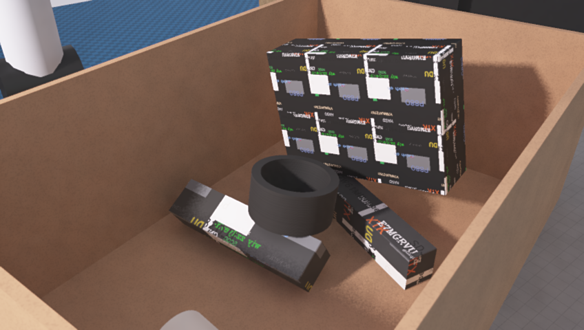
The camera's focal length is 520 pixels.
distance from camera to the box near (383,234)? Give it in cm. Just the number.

56.2

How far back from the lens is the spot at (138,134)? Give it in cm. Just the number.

58.1

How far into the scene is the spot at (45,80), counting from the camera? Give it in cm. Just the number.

55.2

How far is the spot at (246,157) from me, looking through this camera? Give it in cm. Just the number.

76.2

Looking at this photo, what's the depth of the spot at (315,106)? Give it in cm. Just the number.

62.2

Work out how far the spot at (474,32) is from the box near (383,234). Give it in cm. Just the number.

29.2

